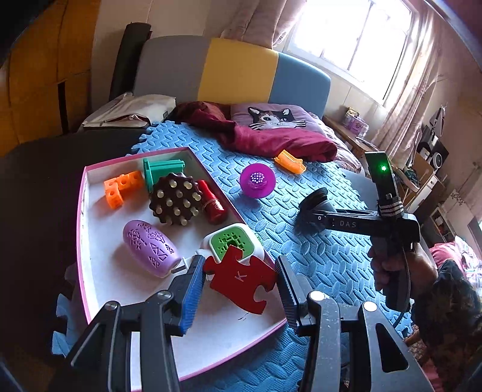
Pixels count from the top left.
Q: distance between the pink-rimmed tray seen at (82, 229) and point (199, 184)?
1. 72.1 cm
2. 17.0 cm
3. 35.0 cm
2.
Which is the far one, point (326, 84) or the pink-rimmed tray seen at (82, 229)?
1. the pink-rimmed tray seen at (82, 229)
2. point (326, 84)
2.
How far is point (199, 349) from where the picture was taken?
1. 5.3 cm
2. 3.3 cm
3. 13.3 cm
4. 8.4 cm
3.
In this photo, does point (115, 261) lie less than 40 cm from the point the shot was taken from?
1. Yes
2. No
1.
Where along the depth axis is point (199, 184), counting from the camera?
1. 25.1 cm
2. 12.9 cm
1.
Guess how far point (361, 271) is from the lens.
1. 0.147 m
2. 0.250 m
2.
